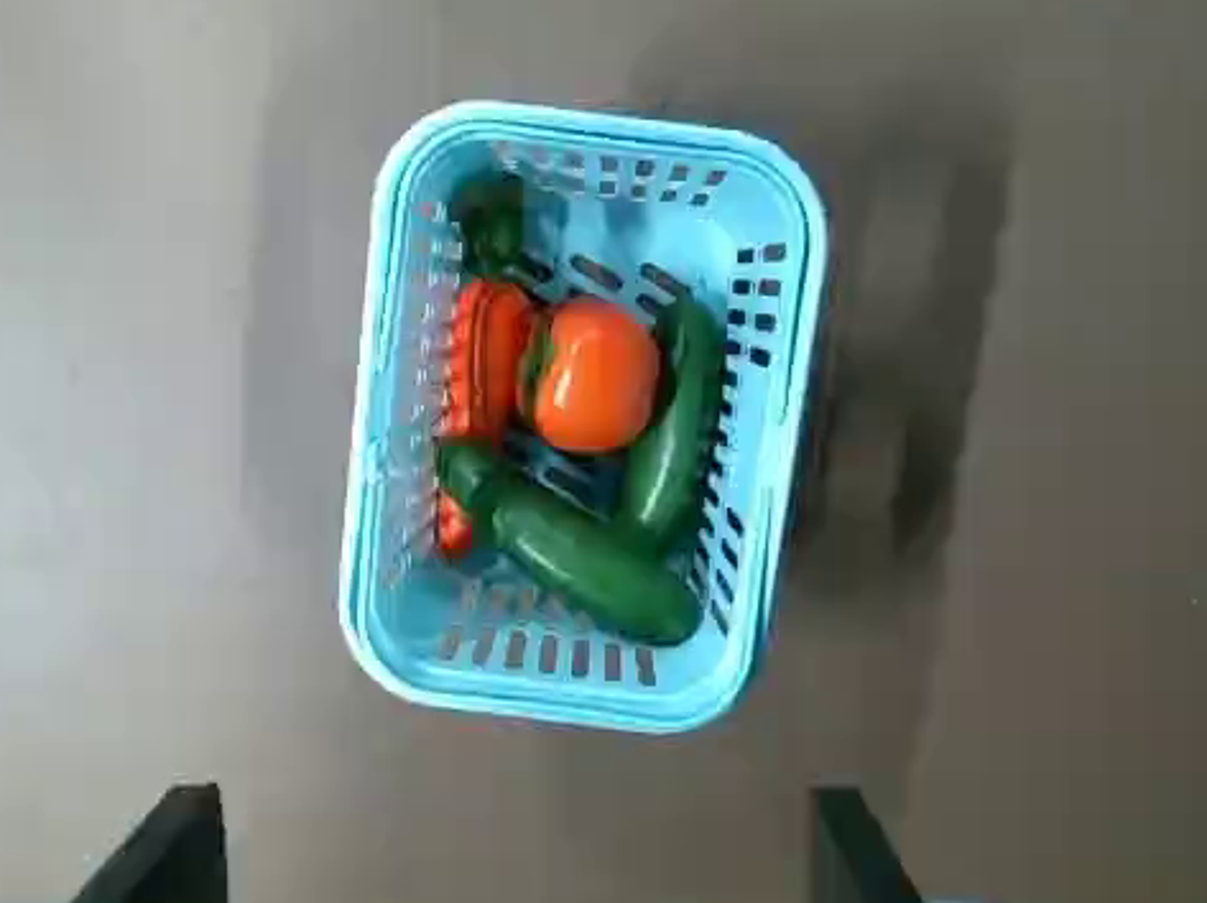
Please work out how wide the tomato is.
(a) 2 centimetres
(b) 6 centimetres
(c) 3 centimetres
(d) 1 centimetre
(b) 6 centimetres
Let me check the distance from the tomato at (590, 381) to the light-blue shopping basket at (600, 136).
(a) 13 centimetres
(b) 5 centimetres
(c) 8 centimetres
(a) 13 centimetres
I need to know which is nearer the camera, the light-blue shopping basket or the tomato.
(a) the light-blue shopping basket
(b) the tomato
(a) the light-blue shopping basket
